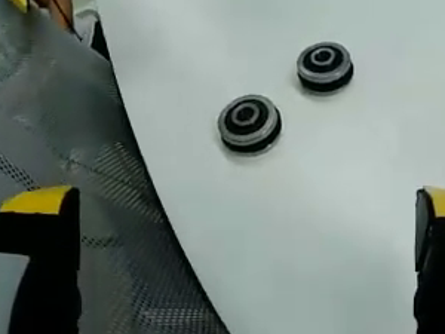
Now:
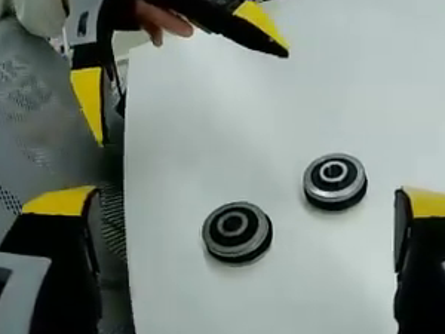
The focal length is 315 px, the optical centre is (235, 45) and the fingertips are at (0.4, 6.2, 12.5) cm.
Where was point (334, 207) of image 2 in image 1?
[327, 88]
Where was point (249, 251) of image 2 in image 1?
[263, 138]
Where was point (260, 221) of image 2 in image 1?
[269, 109]
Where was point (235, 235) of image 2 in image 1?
[248, 124]
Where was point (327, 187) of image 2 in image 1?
[318, 70]
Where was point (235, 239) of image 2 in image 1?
[249, 128]
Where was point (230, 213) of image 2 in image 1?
[242, 105]
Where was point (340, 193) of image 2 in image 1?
[330, 74]
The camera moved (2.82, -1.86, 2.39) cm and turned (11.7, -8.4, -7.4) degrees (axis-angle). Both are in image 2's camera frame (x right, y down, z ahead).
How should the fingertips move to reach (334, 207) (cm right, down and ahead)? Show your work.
Match in image 1: (327, 88)
Lens distortion: too large to triangulate
Depth by eye ~ 17.6 cm
Right of the camera ~ 6.3 cm
Down from the camera ~ 10.3 cm
From the fingertips = (right, down, depth) - fingertips = (6.3, 10.3, 17.6) - (0.4, 6.2, 12.5) = (5.9, 4.1, 5.1) cm
Between the fingers? no
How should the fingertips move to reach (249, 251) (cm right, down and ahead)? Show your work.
Match in image 1: (263, 138)
Lens distortion: large, but it mostly cancels out here
Without the rotation = (263, 138) rotated by (-11.7, 8.4, 7.4) degrees = (297, 223)
Disparity in x = 297 - 249 = 48 px
Pixels from centre = 297 - 235 = 62 px
Depth = (focal length * move right - pixels from centre * move ahead) / disparity = (315 * 2.82 - 62 * 2.39) / 48 = (888.3 - 148.18) / 48 = 740.12 / 48 = 15.4 cm
Right of the camera ~ 0.8 cm
Down from the camera ~ 11.9 cm
From the fingertips = (right, down, depth) - fingertips = (0.8, 11.9, 15.4) - (0.4, 6.2, 12.5) = (0.4, 5.7, 2.9) cm
Between the fingers? no
